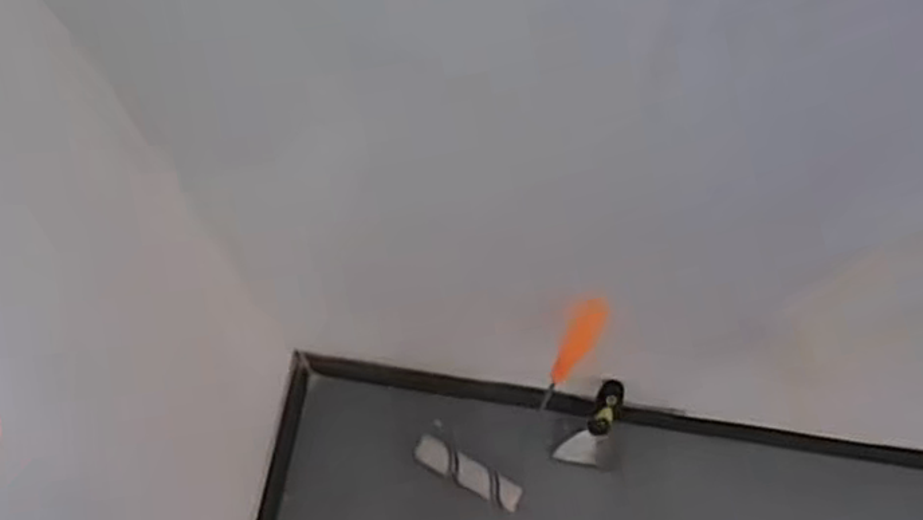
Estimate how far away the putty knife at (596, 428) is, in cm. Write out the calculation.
Edge pixels: (622, 382), (563, 462)
True size parallel to the image plane ~ 13.0 cm
Size in pixels = sqrt((622 - 563)**2 + (462 - 382)**2) = 99 px
Focal length ~ 900 px
Depth = focal length * true size / size in pixels = 900 * 13.0 / 99 = 118.2 cm
